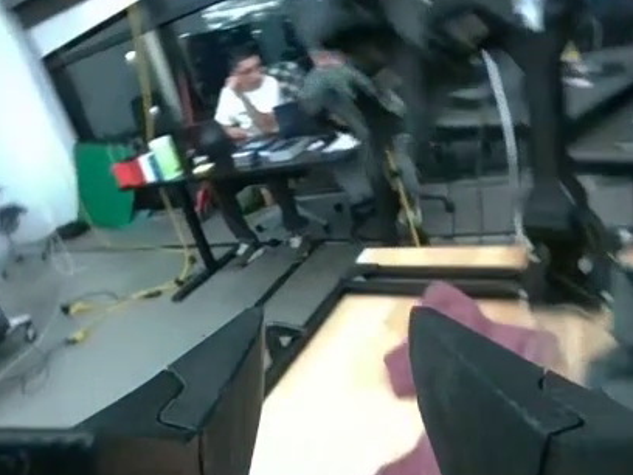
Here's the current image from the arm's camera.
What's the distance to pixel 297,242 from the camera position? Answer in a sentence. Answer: Pixel 297,242 sits about 3.27 metres away.
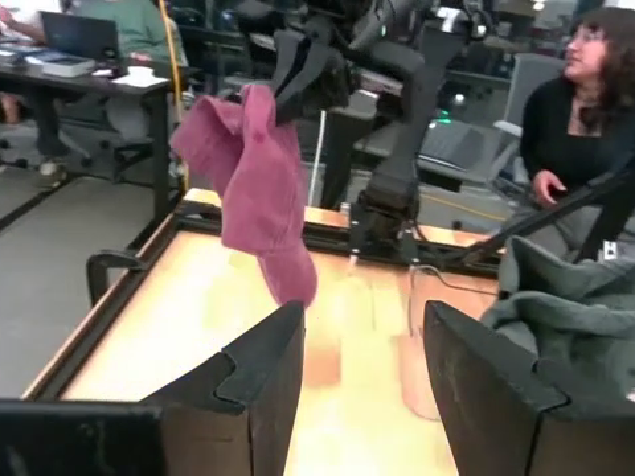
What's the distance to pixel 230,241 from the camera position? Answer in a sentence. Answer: Pixel 230,241 sits about 0.33 metres away.
